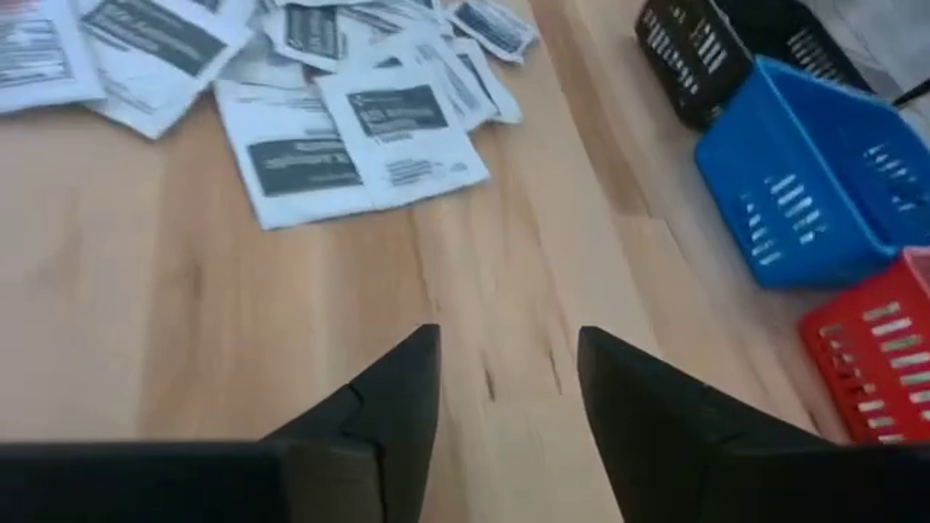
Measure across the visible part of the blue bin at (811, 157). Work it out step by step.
Real size ≈ 11.5 cm
Opposite edges: (759, 59), (873, 273)
Size in the image = √((873 - 759)² + (273 - 59)²) = 242 px
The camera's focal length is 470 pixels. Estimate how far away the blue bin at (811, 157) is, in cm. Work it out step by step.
Depth = focal length · real size / size in the image = 470 · 11.5 / 242 = 22.3 cm
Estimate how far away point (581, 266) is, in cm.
19.4
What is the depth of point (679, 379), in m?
0.08
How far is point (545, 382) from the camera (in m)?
0.16
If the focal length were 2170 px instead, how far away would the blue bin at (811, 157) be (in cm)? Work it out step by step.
Depth = focal length · real size / size in the image = 2170 · 11.5 / 242 = 103.1 cm
